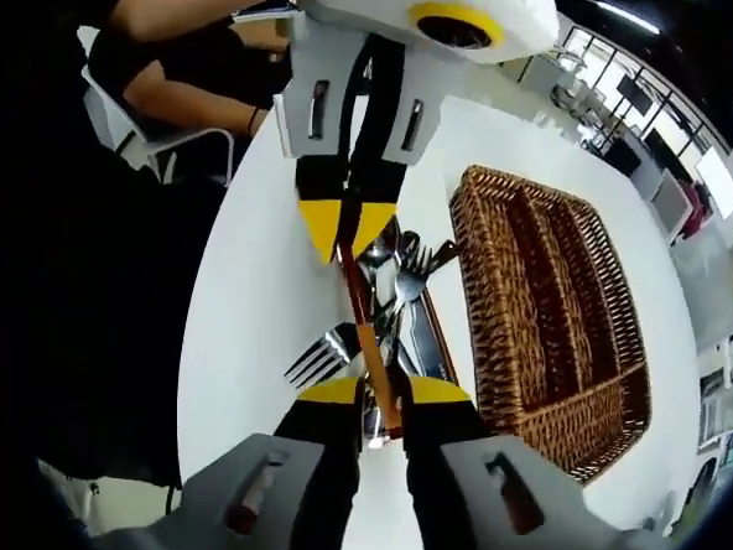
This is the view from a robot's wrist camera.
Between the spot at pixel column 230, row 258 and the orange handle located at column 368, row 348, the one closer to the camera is the orange handle located at column 368, row 348.
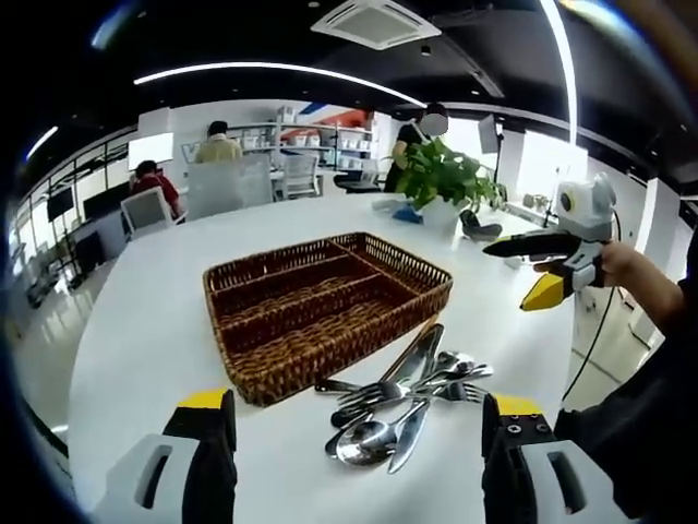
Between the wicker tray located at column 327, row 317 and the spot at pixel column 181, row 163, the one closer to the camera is the wicker tray located at column 327, row 317.
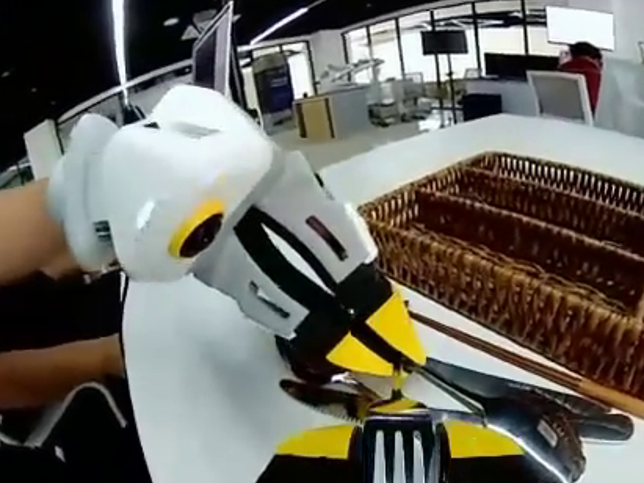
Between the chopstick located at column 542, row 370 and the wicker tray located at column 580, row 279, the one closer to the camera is the chopstick.
